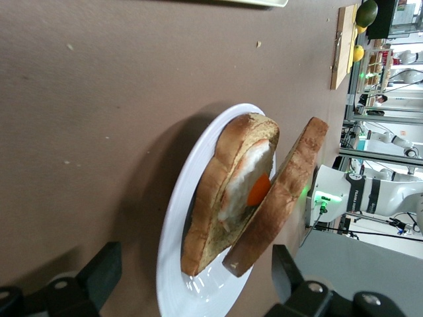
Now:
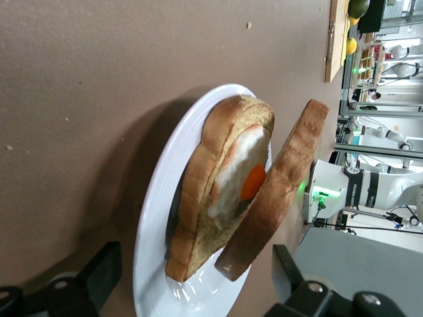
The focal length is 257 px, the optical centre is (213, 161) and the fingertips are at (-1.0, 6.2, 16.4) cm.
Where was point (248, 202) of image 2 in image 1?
[253, 207]
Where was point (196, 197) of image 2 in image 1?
[209, 203]
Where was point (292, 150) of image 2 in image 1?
[293, 165]
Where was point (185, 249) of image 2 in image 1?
[197, 248]
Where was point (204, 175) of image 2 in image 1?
[216, 184]
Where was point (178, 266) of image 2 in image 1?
[190, 262]
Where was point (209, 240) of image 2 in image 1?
[217, 240]
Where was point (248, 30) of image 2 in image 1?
[257, 48]
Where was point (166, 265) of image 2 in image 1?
[180, 260]
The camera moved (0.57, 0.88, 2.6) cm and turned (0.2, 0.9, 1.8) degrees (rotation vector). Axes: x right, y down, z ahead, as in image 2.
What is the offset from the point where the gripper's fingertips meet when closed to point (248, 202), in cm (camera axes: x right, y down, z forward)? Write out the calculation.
Same point in image 1: (253, 207)
Lens distortion: small
With the camera's turn undone = (253, 207) rotated by (-0.2, -0.9, -1.8) degrees = (250, 207)
Shift in y = 207 - 202 = 5 px, too small to triangulate
Depth by eye: about 21.7 cm
Right of the camera = (x - centre x) * depth / focal length = (248 - 213) * 21.7 / 257 = 3.0 cm
Down from the camera = (y - centre y) * depth / focal length = (202 - 161) * 21.7 / 257 = 3.5 cm
Offset = (right, down, depth) - fingertips = (3.0, 3.5, 21.7) - (-1.0, 6.2, 16.4) = (4.0, -2.7, 5.3) cm
Between the fingers? no
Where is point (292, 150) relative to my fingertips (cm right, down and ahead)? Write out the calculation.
Same point in image 1: (293, 165)
Lens distortion: small, but the point shifts too little to triangulate reliably
Depth by eye: about 17.0 cm
Right of the camera = (x - centre x) * depth / focal length = (292 - 213) * 17.0 / 257 = 5.2 cm
Down from the camera = (y - centre y) * depth / focal length = (150 - 161) * 17.0 / 257 = -0.7 cm
Offset = (right, down, depth) - fingertips = (5.2, -0.7, 17.0) - (-1.0, 6.2, 16.4) = (6.2, -6.9, 0.6) cm
Between the fingers? no
